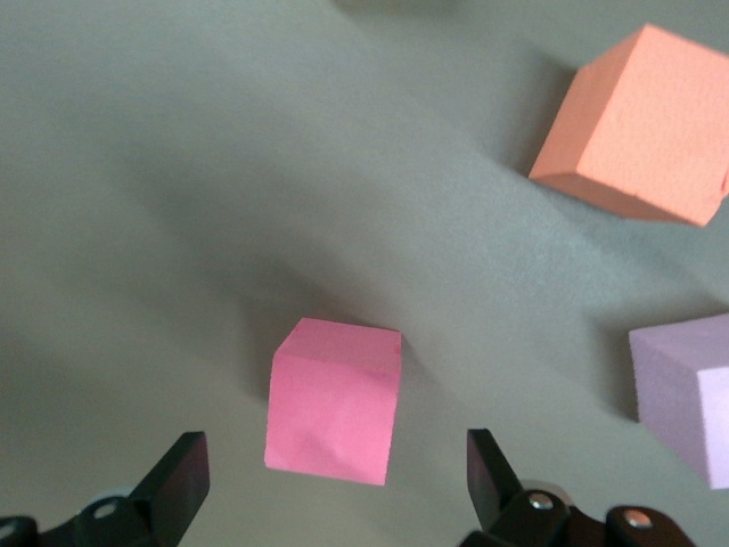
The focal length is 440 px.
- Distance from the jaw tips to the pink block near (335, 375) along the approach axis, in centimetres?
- 3.0 cm.
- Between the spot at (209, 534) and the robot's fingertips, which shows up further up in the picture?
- The robot's fingertips.
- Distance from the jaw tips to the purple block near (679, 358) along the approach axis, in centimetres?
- 4.4 cm.
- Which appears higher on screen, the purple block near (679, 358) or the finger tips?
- The purple block near (679, 358).
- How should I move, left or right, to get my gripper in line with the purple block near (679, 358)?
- Right.
